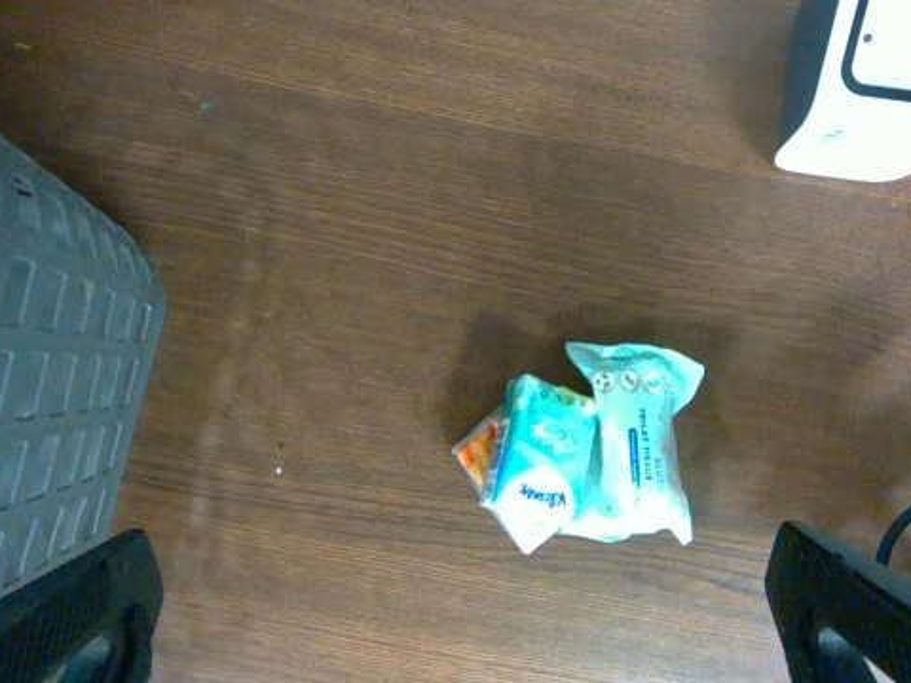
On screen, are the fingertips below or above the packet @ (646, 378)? In the shot, the fingertips are below the packet @ (646, 378).
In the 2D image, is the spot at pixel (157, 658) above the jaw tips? No.
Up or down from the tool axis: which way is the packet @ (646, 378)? In the gripper's frame, the vertical direction toward the packet @ (646, 378) is down.
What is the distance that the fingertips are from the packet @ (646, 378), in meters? The gap from the gripper tips to the packet @ (646, 378) is around 0.276 meters.
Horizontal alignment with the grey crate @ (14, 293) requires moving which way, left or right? In the photo, the grey crate @ (14, 293) is found to the left of the gripper.
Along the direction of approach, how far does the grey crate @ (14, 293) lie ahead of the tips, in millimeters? The along-axis distance from the fingertips to the grey crate @ (14, 293) works out to 142 millimeters.
